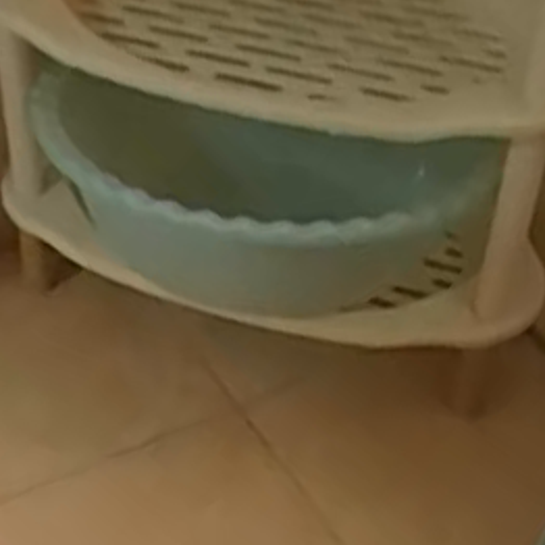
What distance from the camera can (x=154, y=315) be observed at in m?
1.07

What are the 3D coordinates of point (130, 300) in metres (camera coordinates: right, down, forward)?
(-0.130, 0.026, 1.081)

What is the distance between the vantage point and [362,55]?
2.979ft

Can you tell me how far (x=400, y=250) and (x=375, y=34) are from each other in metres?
0.19

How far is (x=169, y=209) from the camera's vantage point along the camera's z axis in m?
0.83

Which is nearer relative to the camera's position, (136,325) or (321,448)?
(321,448)

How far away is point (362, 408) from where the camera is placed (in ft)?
3.29

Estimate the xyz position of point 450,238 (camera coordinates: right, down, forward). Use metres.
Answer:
(0.149, -0.028, 1.028)

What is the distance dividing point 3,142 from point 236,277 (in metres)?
0.23

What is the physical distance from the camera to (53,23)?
2.896 feet

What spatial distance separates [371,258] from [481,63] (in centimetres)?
20.0

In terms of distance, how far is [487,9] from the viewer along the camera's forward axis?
0.91 metres

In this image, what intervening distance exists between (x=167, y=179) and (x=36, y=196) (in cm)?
11.9

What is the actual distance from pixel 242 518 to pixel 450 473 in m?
0.17

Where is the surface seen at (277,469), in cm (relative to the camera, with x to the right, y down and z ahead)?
(0.4, 15.8, 95.7)

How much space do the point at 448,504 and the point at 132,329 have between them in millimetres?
326

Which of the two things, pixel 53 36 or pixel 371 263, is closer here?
pixel 53 36

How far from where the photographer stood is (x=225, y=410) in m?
1.00

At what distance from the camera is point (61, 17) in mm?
883

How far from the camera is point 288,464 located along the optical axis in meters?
0.96

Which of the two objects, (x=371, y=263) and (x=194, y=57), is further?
(x=371, y=263)
